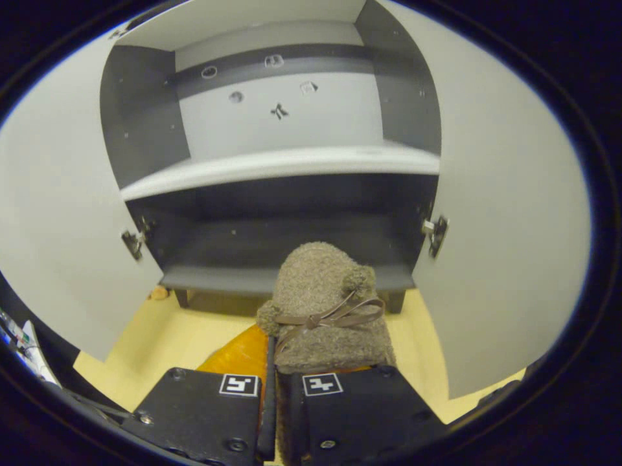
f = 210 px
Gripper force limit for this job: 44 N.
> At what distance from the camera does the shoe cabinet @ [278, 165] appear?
about 8.0 inches
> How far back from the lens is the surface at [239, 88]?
about 13.8 inches
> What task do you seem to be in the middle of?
Putting a soft item into a cabinet
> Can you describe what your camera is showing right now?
My gripper is at a fuzzy brown item with a ribbon bow, in front of an open cabinet with white doors, a dark interior and a few small items on its upper shelf.
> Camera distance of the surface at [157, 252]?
about 12.2 inches
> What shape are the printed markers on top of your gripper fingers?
Square
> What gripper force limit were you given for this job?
44 N
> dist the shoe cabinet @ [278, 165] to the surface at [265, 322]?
about 6.6 inches
